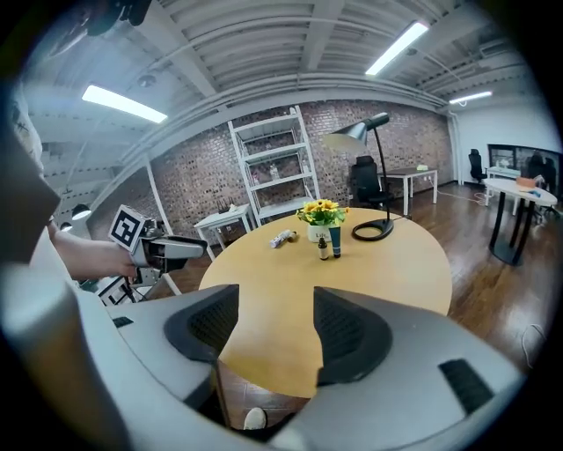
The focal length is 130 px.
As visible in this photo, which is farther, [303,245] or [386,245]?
[303,245]

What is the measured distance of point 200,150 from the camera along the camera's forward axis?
2.237 metres

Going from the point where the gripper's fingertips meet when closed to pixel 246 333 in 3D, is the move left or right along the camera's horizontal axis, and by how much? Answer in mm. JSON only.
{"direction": "left", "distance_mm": 68}

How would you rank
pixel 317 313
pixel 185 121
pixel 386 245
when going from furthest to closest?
pixel 185 121 > pixel 386 245 > pixel 317 313

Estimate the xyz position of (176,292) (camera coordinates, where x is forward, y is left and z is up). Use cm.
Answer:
(129.7, 127.5, -91.4)

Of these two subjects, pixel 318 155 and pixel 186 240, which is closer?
pixel 186 240

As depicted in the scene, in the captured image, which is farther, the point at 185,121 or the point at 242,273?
the point at 185,121

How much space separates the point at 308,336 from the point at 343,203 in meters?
2.746

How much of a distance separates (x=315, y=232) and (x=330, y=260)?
0.485 ft

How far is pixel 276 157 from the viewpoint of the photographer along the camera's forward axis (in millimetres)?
2261

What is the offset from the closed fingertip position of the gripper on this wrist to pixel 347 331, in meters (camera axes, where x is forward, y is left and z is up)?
(-0.049, -0.047, -0.011)

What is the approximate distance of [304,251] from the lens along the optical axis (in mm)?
533

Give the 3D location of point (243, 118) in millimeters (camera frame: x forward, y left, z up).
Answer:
(2099, 656, 1910)

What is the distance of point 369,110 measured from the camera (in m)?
2.016

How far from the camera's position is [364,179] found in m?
2.061

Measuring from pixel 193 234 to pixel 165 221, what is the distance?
74.8cm

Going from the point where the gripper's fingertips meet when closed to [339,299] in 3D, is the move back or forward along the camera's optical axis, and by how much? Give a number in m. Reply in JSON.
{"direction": "back", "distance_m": 0.041}

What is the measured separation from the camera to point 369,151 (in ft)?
7.463

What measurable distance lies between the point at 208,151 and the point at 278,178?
1568 millimetres

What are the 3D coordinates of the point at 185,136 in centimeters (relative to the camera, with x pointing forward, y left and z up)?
(211.8, 190.4, 171.9)

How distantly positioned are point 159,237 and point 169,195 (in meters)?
3.188

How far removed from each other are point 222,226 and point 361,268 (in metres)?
2.762

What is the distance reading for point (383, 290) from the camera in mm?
257

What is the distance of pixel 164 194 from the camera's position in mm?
2448

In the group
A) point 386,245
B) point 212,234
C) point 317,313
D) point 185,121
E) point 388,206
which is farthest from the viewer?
point 212,234

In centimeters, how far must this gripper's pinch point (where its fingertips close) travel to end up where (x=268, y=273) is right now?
38.4

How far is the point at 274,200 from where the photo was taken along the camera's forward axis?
8.356 feet
